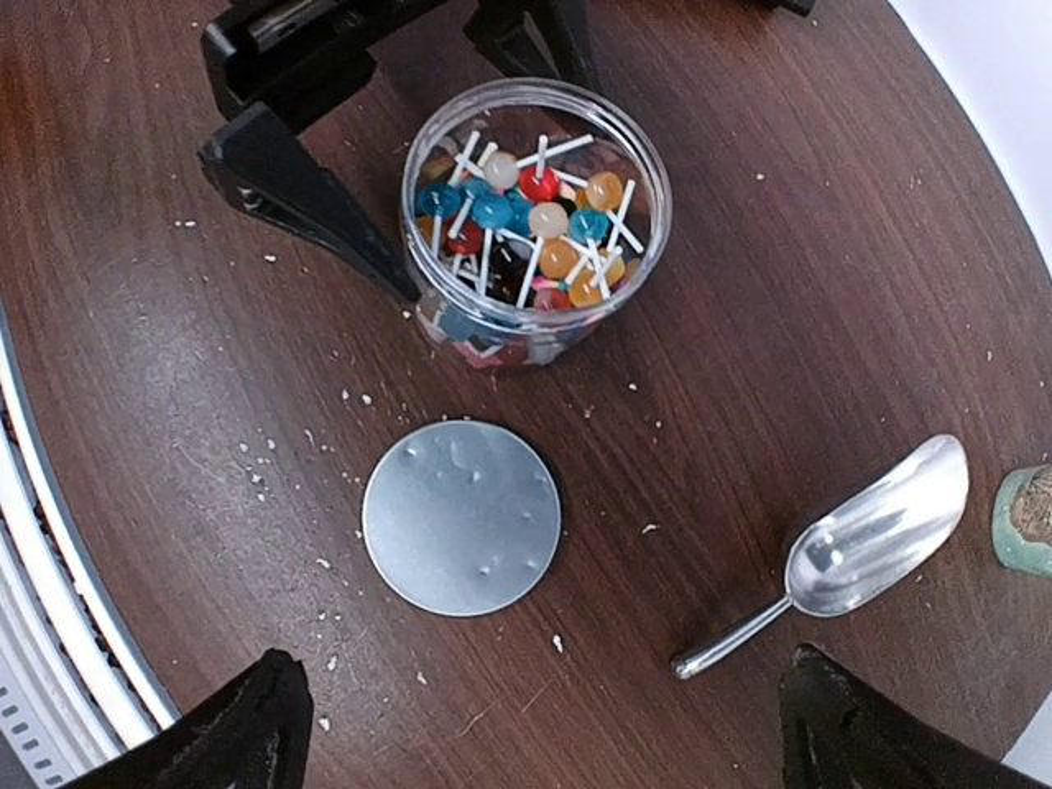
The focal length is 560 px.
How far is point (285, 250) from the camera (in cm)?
23.9
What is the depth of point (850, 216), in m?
0.30
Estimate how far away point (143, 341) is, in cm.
22.1
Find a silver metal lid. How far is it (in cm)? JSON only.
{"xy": [462, 516], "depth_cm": 22.6}
